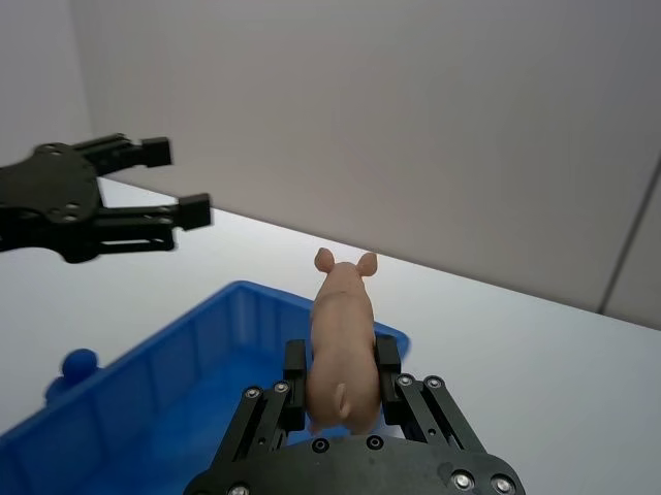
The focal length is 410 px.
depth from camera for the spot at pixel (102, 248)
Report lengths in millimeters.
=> 208 millimeters
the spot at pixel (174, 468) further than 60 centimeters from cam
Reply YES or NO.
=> NO
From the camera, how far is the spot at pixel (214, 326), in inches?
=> 14.5 inches
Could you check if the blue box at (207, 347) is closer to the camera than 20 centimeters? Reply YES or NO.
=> NO
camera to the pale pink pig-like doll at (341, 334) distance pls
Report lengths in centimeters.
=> 15.7 centimeters
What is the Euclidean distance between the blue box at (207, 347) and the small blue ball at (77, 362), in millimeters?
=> 101 millimeters
